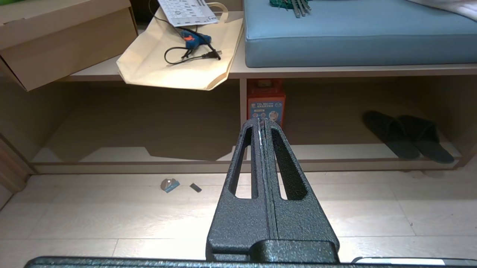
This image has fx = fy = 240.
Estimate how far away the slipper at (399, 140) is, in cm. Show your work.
Physical size: about 26.2 cm
Endpoints: (369, 111), (417, 157)
Apparent size = sqrt((417 - 369)^2 + (157 - 111)^2) = 66 px
Depth = focal length * physical size / apparent size = 240 * 26.2 / 66 = 95.3 cm
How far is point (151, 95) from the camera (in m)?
1.147
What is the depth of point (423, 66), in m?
0.643
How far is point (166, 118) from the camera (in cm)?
103.9
